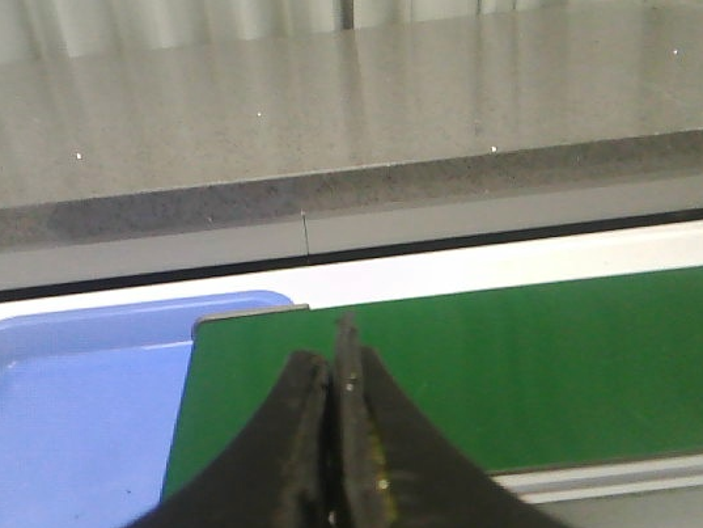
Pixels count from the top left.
Operator: How long would a straight line from the spot at <665, 393> to the spot at <117, 355> be in centimeters? Answer in a sentence.
Robot: The Euclidean distance from the spot at <665, 393> to the spot at <117, 355> measures 39.3 cm.
Operator: Depth of the spot at <111, 212> from the viewer in centimeters? Answer in a sentence.
Robot: The spot at <111, 212> has a depth from the camera of 57.8 cm.
Operator: Along the viewing direction, how far away is the spot at <100, 295> in centimeters? Answer in a sentence.
Robot: The distance from the camera to the spot at <100, 295> comes out to 60.8 cm.
Operator: Checking: how far is the spot at <265, 413> from my camera right now in centimeters? Answer in a sentence.
Robot: The spot at <265, 413> has a depth from the camera of 9.1 cm.
